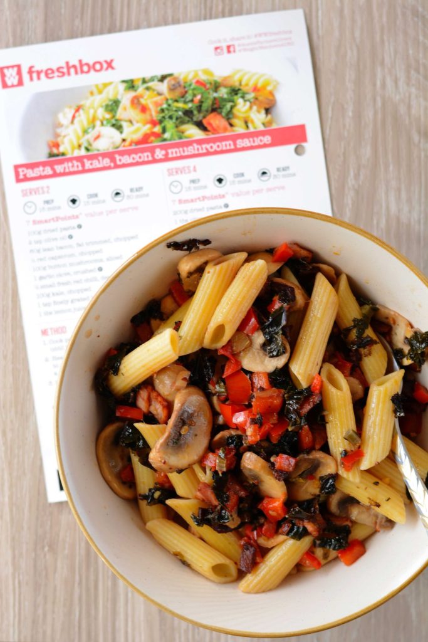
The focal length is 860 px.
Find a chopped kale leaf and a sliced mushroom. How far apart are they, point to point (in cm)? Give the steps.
Chopped kale leaf: at (188, 244), depth ≈ 37.3 cm
Sliced mushroom: at (184, 432), depth ≈ 38.2 cm
Offset across the image ≈ 8.3 cm
Depth offset = 38.2 - 37.3 = 0.9 cm
Distance = sqrt(offset across the image^2 + depth offset^2) = sqrt(8.3^2 + 0.9^2) = 8.3 cm
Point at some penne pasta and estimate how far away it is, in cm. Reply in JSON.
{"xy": [338, 416], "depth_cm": 37.7}
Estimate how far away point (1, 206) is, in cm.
46.0
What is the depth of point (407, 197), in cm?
46.3
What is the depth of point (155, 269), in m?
0.380
